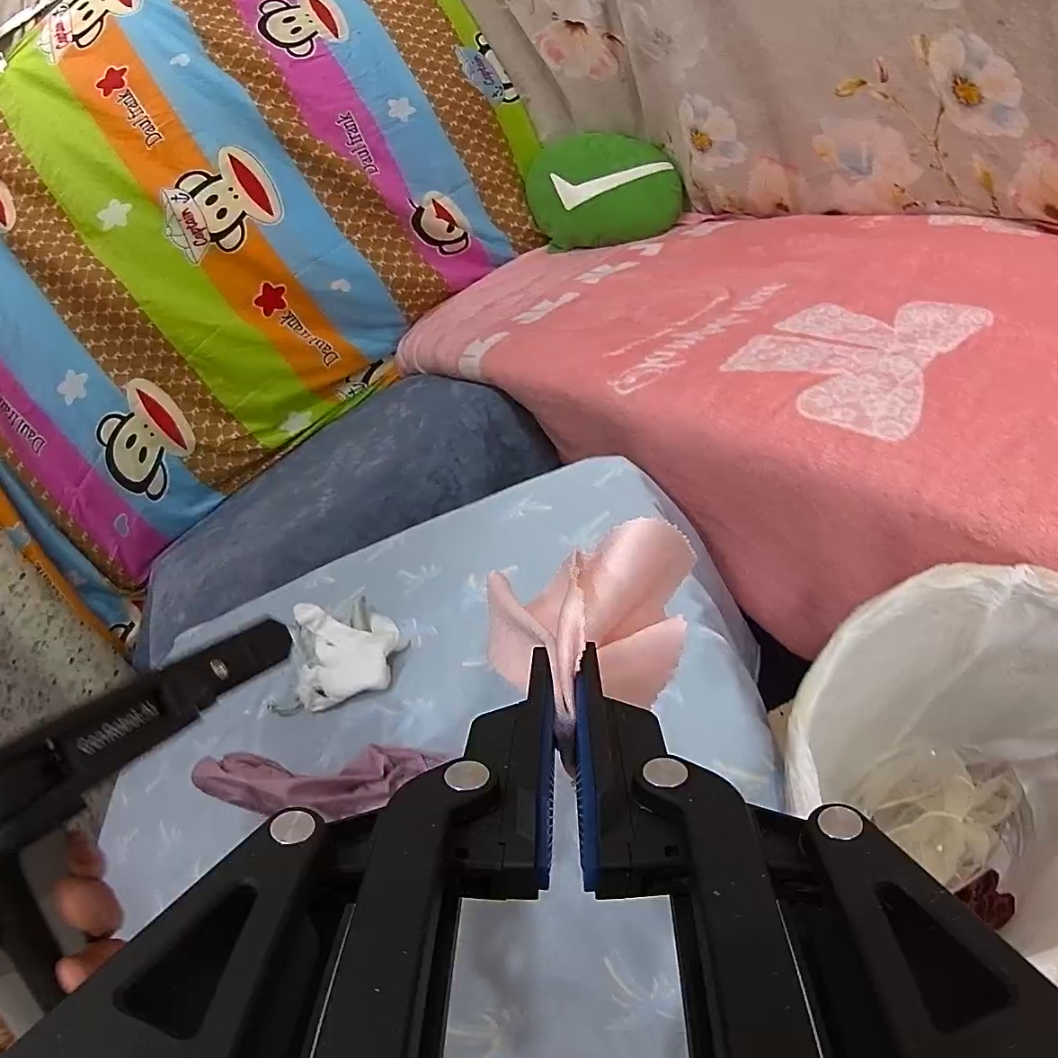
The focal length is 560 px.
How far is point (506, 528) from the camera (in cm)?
53.0
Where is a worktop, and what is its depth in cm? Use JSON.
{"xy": [473, 558], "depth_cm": 51.1}
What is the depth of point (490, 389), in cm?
85.9
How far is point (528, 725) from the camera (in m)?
0.095
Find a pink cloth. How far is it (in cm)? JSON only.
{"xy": [594, 599], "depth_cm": 14.3}
